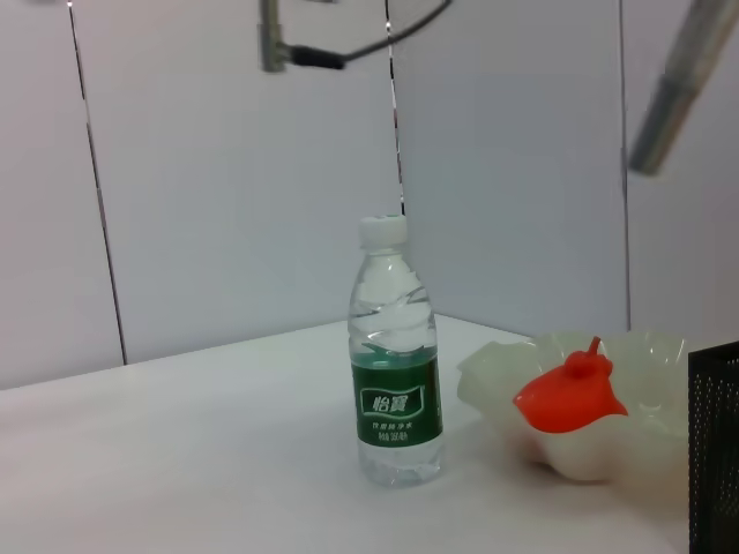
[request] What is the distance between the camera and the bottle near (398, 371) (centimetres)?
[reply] approximately 45.7 centimetres
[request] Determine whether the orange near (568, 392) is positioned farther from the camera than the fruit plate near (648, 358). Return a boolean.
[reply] false
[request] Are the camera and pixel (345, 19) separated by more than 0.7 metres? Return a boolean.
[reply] true
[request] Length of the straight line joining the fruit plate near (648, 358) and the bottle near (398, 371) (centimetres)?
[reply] approximately 24.1 centimetres
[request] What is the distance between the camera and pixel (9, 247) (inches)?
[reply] approximately 31.8 inches
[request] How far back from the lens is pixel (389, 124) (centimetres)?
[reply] approximately 100.3 centimetres
